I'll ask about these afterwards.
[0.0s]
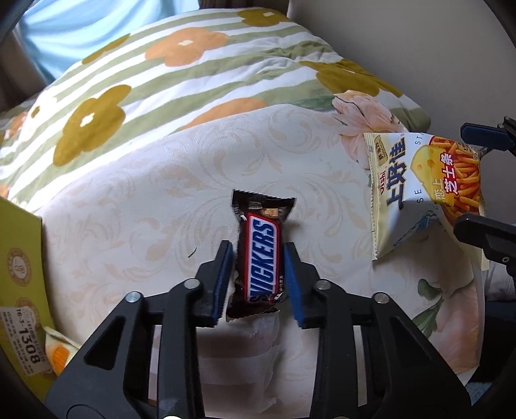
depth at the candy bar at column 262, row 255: 109 mm
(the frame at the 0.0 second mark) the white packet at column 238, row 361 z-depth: 77 mm
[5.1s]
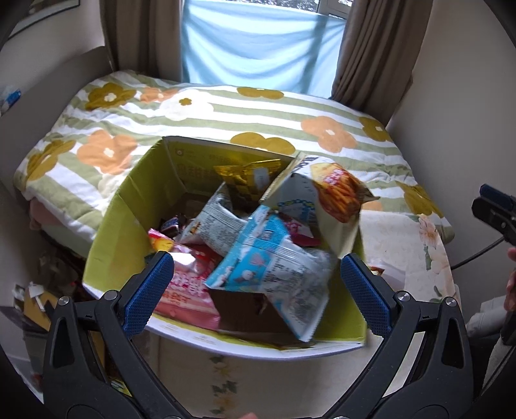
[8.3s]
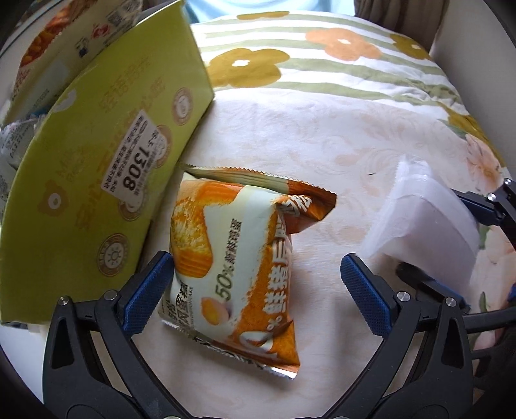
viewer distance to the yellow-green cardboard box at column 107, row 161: 88 mm
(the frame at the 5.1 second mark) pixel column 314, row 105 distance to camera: 1014 mm
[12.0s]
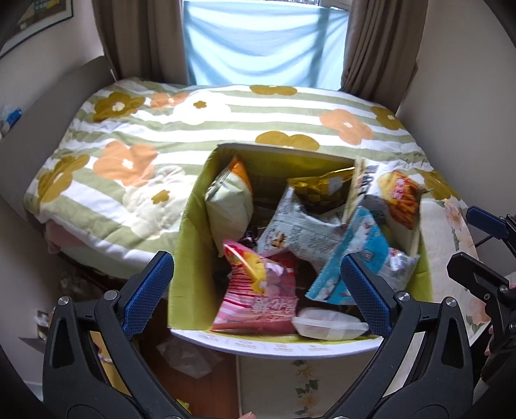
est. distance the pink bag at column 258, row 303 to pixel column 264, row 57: 1423 mm
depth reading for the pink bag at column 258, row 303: 196 mm
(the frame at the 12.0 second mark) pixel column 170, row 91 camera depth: 1032 mm
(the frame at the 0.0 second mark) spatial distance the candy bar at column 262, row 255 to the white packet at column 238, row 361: 63 mm
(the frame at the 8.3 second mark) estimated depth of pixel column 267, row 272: 69 mm
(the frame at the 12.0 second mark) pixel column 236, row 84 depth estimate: 1029 mm
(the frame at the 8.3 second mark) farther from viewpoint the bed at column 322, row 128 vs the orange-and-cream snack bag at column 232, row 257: the bed
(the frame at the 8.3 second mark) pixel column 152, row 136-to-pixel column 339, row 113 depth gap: 40 mm
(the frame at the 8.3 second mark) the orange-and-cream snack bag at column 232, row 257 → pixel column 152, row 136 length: 105 mm
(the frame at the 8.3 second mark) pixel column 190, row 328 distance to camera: 81 mm
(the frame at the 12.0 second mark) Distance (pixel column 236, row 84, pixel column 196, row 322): 1163 mm
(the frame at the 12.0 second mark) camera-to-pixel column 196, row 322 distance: 167 mm
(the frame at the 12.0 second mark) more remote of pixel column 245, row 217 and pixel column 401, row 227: pixel column 245, row 217
